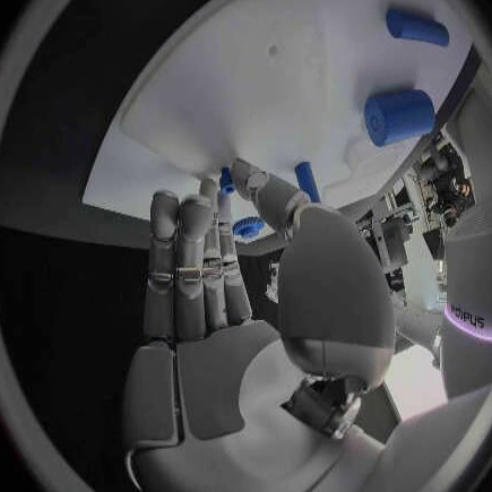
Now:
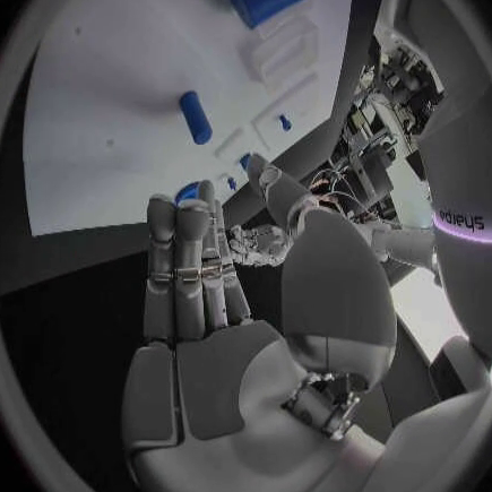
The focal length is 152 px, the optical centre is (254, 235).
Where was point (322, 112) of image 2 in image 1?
[372, 189]
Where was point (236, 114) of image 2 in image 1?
[318, 180]
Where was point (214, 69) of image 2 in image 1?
[328, 146]
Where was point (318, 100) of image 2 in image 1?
[374, 182]
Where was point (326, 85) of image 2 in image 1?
[385, 174]
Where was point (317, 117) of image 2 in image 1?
[366, 193]
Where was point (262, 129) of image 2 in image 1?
[327, 195]
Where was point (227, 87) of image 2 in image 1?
[326, 161]
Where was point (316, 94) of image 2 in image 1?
[375, 179]
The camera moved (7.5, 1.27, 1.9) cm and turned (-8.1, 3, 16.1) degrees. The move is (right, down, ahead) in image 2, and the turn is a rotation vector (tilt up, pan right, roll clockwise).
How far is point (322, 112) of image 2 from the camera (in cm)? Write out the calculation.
In image 1: (372, 189)
Lens distortion: too large to triangulate
Depth ≈ 25.4 cm
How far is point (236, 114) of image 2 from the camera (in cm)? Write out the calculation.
In image 1: (318, 180)
Lens distortion: too large to triangulate
Depth ≈ 16.4 cm
